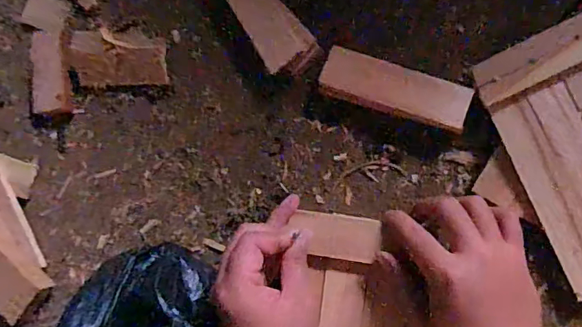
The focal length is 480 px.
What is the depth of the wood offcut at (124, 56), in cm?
48.1
